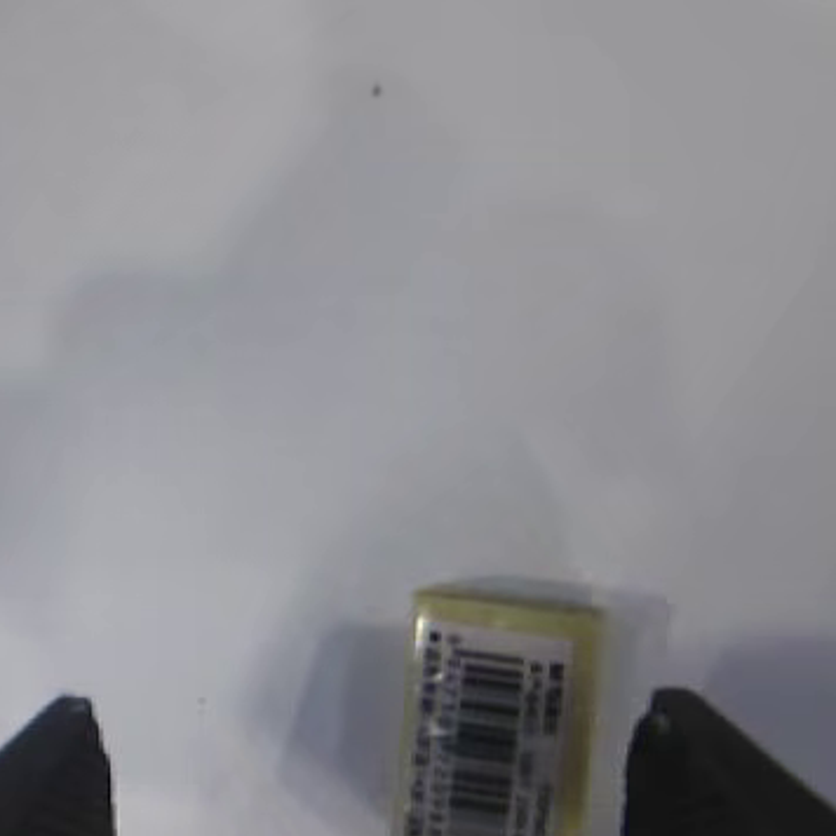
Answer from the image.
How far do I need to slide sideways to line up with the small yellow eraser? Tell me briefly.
My estimate is 0.6 inches right.
